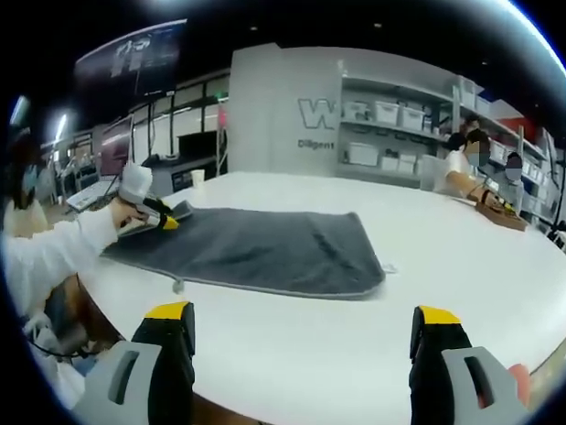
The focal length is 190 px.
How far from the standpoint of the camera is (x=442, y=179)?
119.4cm

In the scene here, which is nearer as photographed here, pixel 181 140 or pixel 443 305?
pixel 443 305

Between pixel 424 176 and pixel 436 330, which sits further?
pixel 424 176

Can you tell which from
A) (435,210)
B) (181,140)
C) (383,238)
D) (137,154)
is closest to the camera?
(383,238)

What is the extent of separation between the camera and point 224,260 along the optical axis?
36.2 cm

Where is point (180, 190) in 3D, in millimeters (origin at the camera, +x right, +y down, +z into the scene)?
(-1313, -293, 2218)

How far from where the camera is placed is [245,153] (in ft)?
9.419

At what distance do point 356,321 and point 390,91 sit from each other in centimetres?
277.7

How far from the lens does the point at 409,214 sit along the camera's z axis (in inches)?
24.28

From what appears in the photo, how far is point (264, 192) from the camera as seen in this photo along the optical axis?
32.36 inches

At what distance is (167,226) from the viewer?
0.416 meters

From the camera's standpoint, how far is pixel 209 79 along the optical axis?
9.758ft

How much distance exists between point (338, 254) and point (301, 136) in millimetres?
2649

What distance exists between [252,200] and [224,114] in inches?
97.68

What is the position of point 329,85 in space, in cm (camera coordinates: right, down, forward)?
(64.3, -187.4, 234.2)

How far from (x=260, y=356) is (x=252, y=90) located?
312.1cm

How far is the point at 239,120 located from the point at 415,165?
262.9 centimetres

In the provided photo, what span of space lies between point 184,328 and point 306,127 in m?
2.919

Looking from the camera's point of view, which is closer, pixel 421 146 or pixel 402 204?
pixel 402 204

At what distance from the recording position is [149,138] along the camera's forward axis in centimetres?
388.0

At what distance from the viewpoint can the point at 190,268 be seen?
33.0cm

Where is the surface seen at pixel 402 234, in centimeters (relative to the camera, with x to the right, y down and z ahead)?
(34.0, 6.0, 47.3)

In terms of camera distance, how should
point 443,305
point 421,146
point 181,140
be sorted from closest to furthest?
point 443,305, point 421,146, point 181,140
